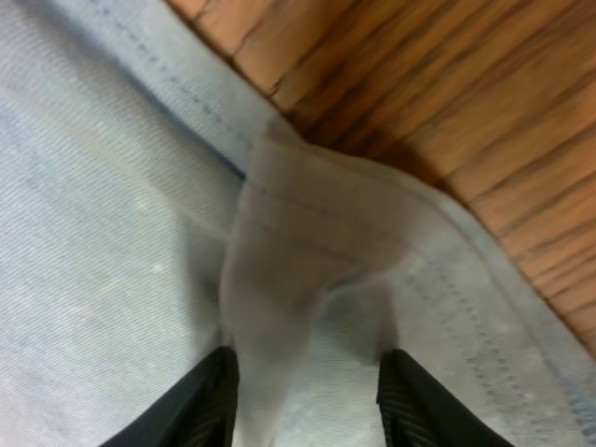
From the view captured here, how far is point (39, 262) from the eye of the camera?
0.10 m

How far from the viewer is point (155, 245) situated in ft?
0.33

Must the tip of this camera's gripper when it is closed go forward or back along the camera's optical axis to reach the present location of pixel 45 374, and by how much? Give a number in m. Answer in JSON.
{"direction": "forward", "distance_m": 0.027}

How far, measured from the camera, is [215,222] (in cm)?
9.7

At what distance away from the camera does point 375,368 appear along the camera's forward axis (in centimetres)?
11.3

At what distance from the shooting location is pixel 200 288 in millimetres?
105

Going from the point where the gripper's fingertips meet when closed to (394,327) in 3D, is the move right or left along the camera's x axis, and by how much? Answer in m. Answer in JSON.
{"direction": "right", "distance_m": 0.024}

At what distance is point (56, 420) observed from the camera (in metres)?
0.13

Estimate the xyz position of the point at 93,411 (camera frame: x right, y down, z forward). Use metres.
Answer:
(-0.064, 0.059, 0.128)

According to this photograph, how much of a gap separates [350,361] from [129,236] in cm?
6.7

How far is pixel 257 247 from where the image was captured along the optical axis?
0.10 meters

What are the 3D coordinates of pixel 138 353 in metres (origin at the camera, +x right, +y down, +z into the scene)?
(-0.046, 0.037, 0.116)

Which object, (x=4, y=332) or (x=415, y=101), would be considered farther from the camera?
(x=4, y=332)

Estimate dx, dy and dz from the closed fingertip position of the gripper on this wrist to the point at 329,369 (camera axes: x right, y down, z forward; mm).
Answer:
(7, 6, 18)

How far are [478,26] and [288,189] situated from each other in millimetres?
50

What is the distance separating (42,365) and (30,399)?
0.054ft

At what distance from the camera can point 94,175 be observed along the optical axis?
94mm

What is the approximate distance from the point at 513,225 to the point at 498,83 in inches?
1.29

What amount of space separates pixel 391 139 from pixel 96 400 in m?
0.12

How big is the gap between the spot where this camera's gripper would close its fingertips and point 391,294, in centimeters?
2.8

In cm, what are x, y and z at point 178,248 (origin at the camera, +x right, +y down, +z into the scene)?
(-3.0, 0.6, 10.1)

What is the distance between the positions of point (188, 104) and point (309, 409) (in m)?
0.09

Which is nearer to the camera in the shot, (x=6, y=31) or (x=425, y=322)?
(x=6, y=31)

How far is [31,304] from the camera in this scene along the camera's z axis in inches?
4.38

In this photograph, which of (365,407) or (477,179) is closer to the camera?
(477,179)
